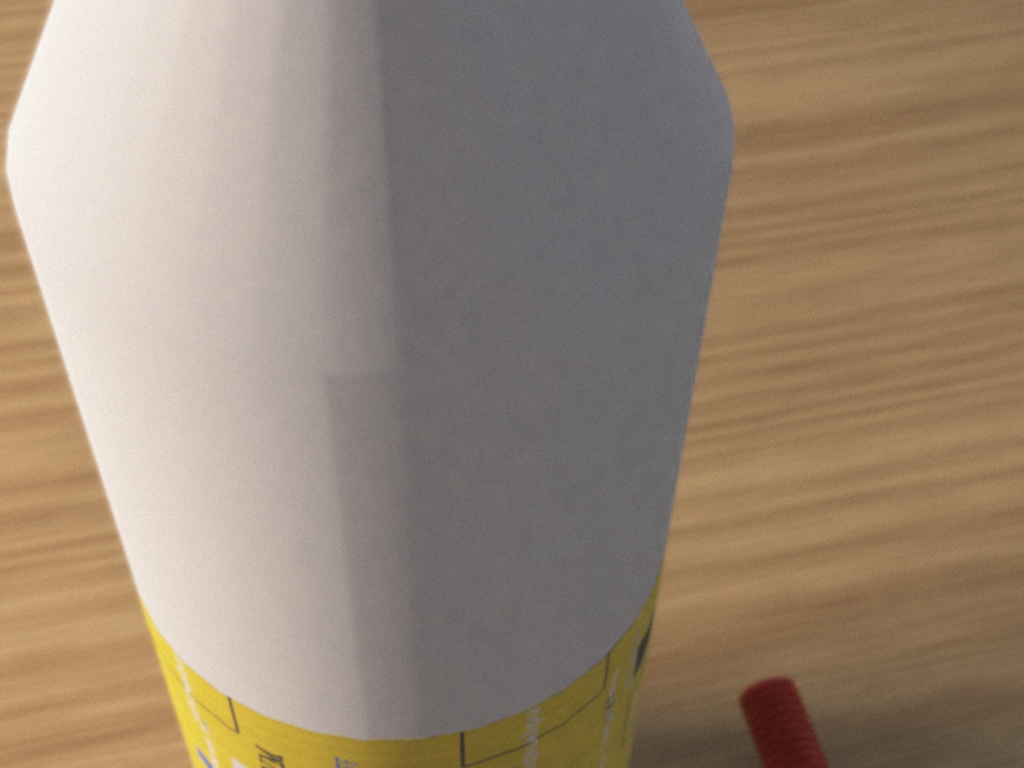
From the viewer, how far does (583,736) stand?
22.4 cm

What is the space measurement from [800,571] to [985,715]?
0.06 metres

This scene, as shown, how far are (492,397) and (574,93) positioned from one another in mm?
33

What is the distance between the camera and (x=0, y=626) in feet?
1.28

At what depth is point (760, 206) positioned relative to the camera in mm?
516

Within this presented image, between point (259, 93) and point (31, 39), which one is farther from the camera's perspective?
point (31, 39)

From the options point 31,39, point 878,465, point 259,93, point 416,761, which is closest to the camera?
point 259,93

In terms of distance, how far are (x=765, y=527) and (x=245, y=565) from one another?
26.9 cm

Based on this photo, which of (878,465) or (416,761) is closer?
(416,761)

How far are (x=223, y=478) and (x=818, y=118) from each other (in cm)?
43.8

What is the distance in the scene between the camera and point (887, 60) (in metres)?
0.58

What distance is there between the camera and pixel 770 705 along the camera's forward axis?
350 mm

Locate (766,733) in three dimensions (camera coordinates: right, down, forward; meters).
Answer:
(0.063, 0.087, 0.346)

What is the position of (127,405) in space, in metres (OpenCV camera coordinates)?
(-0.044, 0.002, 0.160)

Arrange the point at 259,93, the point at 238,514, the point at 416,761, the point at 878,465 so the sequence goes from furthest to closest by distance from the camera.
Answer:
the point at 878,465 > the point at 416,761 > the point at 238,514 > the point at 259,93

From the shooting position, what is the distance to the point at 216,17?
0.13m

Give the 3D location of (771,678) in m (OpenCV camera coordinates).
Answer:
(0.066, 0.075, 0.353)

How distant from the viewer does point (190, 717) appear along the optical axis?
22.6 cm

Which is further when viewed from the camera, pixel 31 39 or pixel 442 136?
pixel 31 39

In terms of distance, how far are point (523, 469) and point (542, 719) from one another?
0.06m

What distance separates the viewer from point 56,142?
0.15 m

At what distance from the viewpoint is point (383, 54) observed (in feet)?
0.43

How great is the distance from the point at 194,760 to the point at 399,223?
14.8 centimetres
